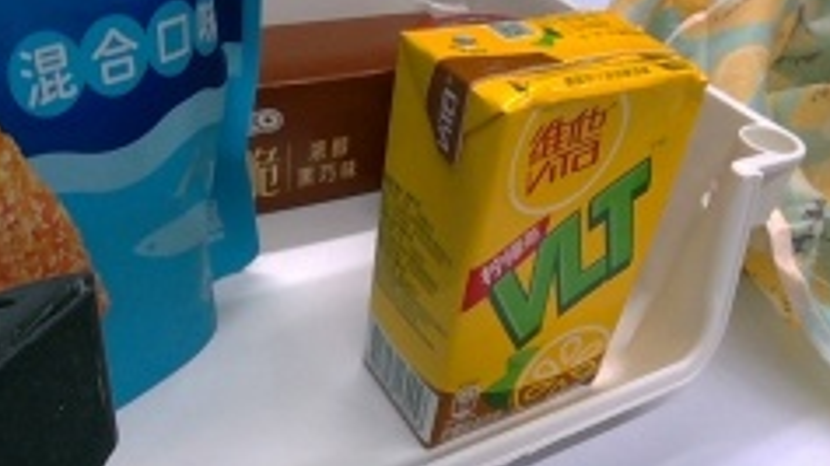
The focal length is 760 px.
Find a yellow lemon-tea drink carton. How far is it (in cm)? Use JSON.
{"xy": [544, 103], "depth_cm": 15.8}
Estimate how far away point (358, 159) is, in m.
0.30
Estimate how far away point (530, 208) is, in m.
0.17
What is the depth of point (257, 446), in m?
0.21
